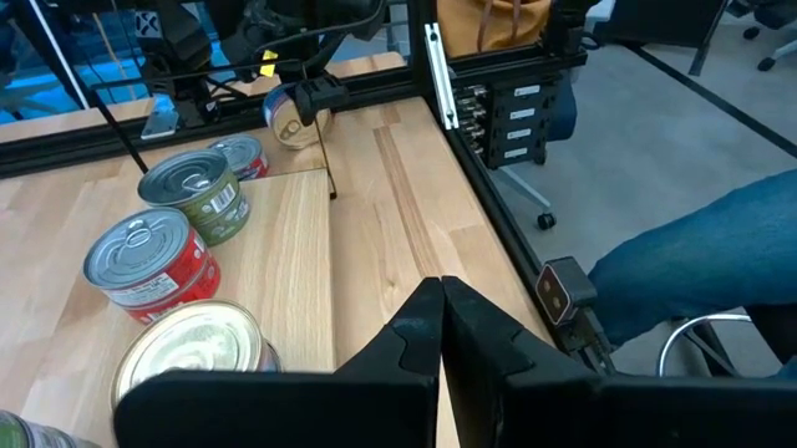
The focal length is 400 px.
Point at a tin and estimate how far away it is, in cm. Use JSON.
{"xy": [203, 337], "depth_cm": 24.5}
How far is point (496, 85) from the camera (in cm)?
66.5
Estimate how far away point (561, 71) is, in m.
0.678
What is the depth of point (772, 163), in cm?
160.7
